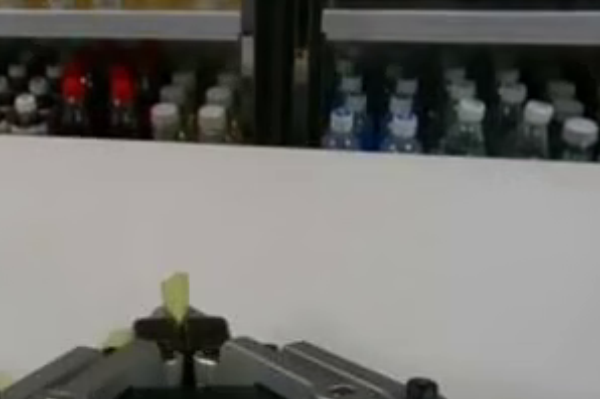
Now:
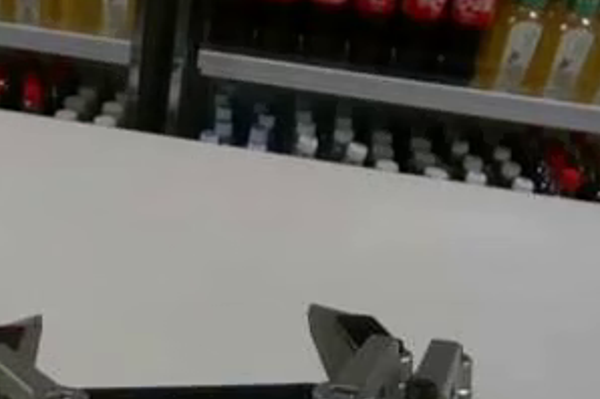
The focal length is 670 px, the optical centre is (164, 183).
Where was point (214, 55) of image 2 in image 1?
[342, 14]
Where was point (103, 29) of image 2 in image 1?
[199, 0]
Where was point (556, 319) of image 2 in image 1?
out of view
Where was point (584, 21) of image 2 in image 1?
out of view
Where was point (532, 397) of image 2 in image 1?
out of view
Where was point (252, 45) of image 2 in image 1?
out of view
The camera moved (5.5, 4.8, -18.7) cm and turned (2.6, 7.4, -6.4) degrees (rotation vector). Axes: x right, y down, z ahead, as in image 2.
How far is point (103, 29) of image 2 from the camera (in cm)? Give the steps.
In image 1: (199, 0)
Lens distortion: small
With the camera's turn undone = (199, 0) rotated by (-2.6, -7.4, 6.4) degrees = (131, 32)
Shift in x = 131 - 103 = 28 px
Pixels from centre = 131 - 164 = -33 px
Depth = (focal length × move right - pixels from centre × move ahead) / shift = (670 × 5.5 - (-33) × (-18.7)) / 28 = (3685 - 617.1) / 28 = 3067.9 / 28 = 109.6 cm
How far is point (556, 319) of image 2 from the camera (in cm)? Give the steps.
In image 1: out of view, so can't triangulate
Depth ≈ 41.2 cm
